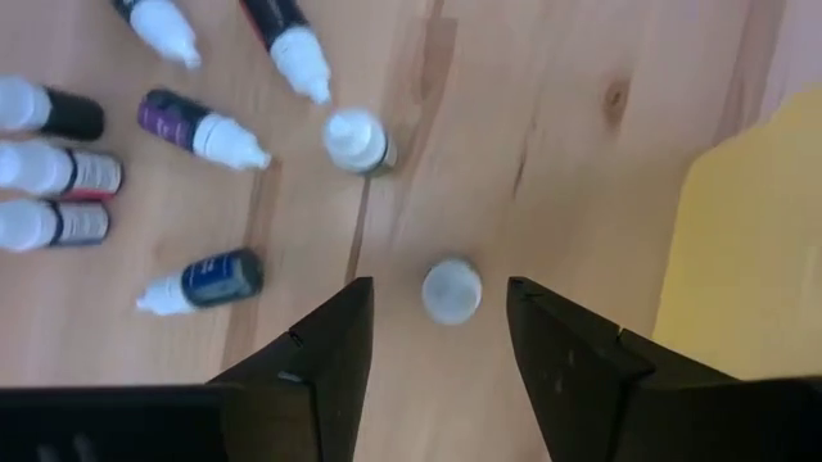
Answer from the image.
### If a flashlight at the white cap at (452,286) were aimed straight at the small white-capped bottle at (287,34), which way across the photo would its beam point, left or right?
left

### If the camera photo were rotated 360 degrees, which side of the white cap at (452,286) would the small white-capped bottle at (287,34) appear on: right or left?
left

